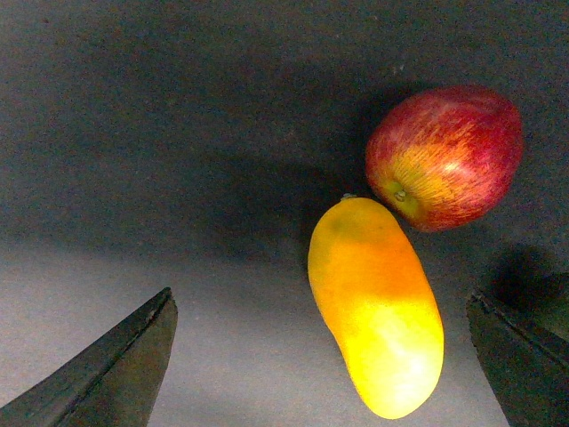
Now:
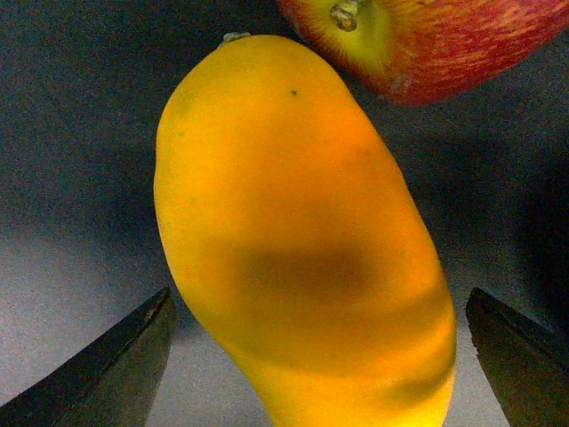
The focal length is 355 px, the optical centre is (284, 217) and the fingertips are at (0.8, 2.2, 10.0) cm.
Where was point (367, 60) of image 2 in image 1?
[407, 213]
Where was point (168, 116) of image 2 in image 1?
[324, 228]
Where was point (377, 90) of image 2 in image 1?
[411, 225]
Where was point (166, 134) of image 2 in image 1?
[326, 236]
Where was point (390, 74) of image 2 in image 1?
[417, 221]
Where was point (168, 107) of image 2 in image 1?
[324, 224]
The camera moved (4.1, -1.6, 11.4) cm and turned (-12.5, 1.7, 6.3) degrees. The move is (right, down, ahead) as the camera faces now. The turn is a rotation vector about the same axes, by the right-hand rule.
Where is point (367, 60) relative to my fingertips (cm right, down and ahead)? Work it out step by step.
In image 1: (407, 213)
Lens distortion: small
Without the rotation = (407, 213) rotated by (12.5, -1.7, -6.3) degrees = (393, 121)
Disparity in y = 121 - 60 = 61 px
Pixels from centre = 121 - 217 = -96 px
Depth = (focal length * move down - pixels from centre * move ahead) / disparity = (355 * (-1.6) - (-96) * 11.4) / 61 = (-568 - (-1094.4)) / 61 = 526.4 / 61 = 8.6 cm
Right of the camera = (x - centre x) * depth / focal length = (367 - 284) * 8.6 / 355 = 2.0 cm
Down from the camera = (y - centre y) * depth / focal length = (60 - 217) * 8.6 / 355 = -3.8 cm
From the fingertips = (right, down, depth) - fingertips = (2.0, -3.8, 8.6) - (0.8, 2.2, 10.0) = (1.2, -6.0, -1.4) cm
Is that point where the fingertips would close? no
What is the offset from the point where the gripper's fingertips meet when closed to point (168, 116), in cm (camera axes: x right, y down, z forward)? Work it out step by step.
In image 1: (324, 228)
Lens distortion: small
Without the rotation = (324, 228) rotated by (12.5, -1.7, -6.3) degrees = (311, 146)
Disparity in x = 311 - 168 = 143 px
Pixels from centre = 311 - 284 = 27 px
Depth = (focal length * move right - pixels from centre * move ahead) / disparity = (355 * 4.1 - 27 * 11.4) / 143 = (1455.5 - 307.8) / 143 = 1147.7 / 143 = 8.0 cm
Right of the camera = (x - centre x) * depth / focal length = (168 - 284) * 8.0 / 355 = -2.6 cm
Down from the camera = (y - centre y) * depth / focal length = (116 - 217) * 8.0 / 355 = -2.3 cm
From the fingertips = (right, down, depth) - fingertips = (-2.6, -2.3, 8.0) - (0.8, 2.2, 10.0) = (-3.4, -4.5, -2.0) cm
Is that point where the fingertips would close? no
